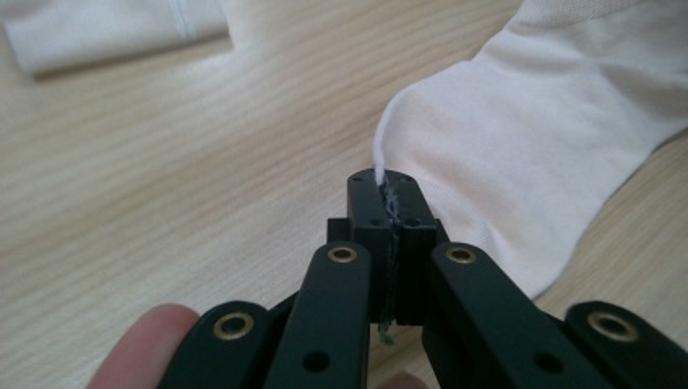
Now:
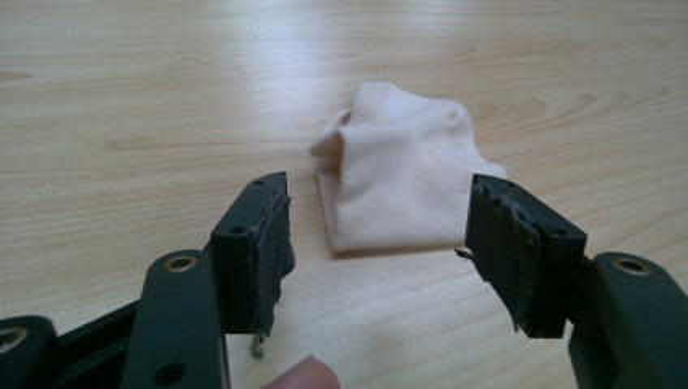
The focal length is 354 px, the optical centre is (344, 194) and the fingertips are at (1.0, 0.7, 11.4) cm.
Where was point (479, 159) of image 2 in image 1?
out of view
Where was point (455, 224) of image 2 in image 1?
[155, 24]
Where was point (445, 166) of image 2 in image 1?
out of view
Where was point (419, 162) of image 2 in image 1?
out of view
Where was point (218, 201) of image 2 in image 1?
out of view
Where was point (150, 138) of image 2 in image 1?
out of view
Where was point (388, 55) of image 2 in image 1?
out of view
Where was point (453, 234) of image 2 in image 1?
[157, 33]
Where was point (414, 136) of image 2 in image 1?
out of view
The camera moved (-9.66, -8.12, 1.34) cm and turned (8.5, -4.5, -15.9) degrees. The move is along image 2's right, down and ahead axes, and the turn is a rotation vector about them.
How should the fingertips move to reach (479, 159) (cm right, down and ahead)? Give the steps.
In image 1: out of view, so can't triangulate
Depth ≈ 17.3 cm
Right of the camera = (x - centre x) * depth / focal length = (479 - 344) * 17.3 / 354 = 6.6 cm
Down from the camera = (y - centre y) * depth / focal length = (159 - 194) * 17.3 / 354 = -1.7 cm
Offset = (right, down, depth) - fingertips = (6.6, -1.7, 17.3) - (1.0, 0.7, 11.4) = (5.6, -2.4, 5.9) cm
Is that point where the fingertips would close? no
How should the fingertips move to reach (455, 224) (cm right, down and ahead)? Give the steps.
In image 1: (155, 24)
Lens distortion: small
Corrected for the turn = (155, 24) rotated by (-8.5, 4.5, 15.9) degrees = (241, 52)
Parallax in x = 241 - 455 = -214 px
Pixels from centre = 241 - 344 = -103 px
Depth = (focal length * move right - pixels from centre * move ahead) / parallax = (354 * (-9.66) - (-103) * 1.34) / (-214) = (-3419.64 - (-138.02)) / (-214) = -3281.62 / (-214) = 15.3 cm
Right of the camera = (x - centre x) * depth / focal length = (455 - 344) * 15.3 / 354 = 4.8 cm
Down from the camera = (y - centre y) * depth / focal length = (224 - 194) * 15.3 / 354 = 1.3 cm
Offset = (right, down, depth) - fingertips = (4.8, 1.3, 15.3) - (1.0, 0.7, 11.4) = (3.8, 0.6, 3.9) cm
Is that point where the fingertips would close? no
